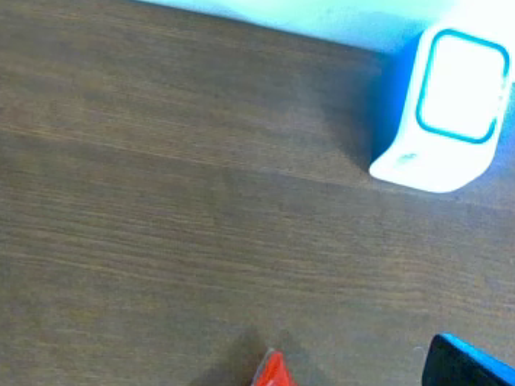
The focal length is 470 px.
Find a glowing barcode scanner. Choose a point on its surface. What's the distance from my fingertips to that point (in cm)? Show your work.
Where the fingertips would meet: pixel (193, 365), depth ≈ 9.5 cm
Glowing barcode scanner: pixel (438, 153), depth ≈ 38.5 cm
Forward = object depth − fingertip depth = 38.5 − 9.5 = 29.0 cm
Right of the fingertips ≈ 19.8 cm
Down from the fingertips ≈ -7.1 cm
Total distance = √(forward² + right² + down²) = √(29.0² + 19.8² + (-7.1)²) = 35.8 cm
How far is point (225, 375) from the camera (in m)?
0.364
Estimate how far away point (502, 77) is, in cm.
38.9
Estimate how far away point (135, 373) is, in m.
0.352
